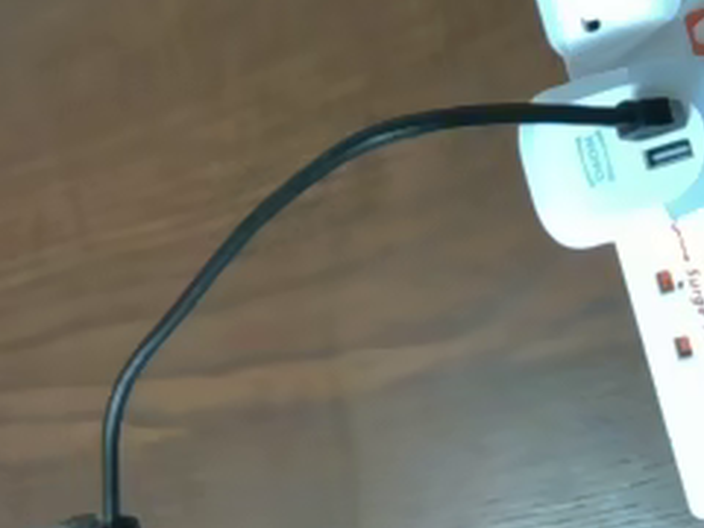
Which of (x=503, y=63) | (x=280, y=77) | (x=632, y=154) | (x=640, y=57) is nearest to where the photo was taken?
(x=632, y=154)

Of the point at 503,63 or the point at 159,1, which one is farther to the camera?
the point at 159,1

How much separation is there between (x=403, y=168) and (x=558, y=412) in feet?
0.356

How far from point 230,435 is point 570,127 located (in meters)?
0.206

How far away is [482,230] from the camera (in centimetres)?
35.4

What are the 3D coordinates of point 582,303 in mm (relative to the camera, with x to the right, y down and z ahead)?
(84, 15, 339)

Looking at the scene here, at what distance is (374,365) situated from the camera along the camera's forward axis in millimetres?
380

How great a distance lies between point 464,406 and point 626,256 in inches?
3.63

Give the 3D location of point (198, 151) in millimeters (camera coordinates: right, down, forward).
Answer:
(-59, -46, 406)

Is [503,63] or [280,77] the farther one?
[280,77]

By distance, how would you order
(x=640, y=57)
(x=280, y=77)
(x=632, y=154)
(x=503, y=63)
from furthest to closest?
(x=280, y=77)
(x=503, y=63)
(x=640, y=57)
(x=632, y=154)

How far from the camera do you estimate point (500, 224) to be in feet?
1.151

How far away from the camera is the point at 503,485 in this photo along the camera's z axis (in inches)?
14.17

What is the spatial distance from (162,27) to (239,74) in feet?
0.132

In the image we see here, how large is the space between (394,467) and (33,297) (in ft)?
0.584

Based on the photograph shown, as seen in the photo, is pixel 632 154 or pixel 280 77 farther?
pixel 280 77

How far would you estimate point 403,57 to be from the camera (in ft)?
1.188

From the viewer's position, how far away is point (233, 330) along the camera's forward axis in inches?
16.01

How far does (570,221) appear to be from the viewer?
11.16 inches

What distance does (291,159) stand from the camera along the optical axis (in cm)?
38.7

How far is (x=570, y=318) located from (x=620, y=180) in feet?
0.269

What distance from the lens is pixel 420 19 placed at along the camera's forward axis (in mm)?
358

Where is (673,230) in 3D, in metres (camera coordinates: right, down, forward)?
(0.105, -0.011, 0.298)
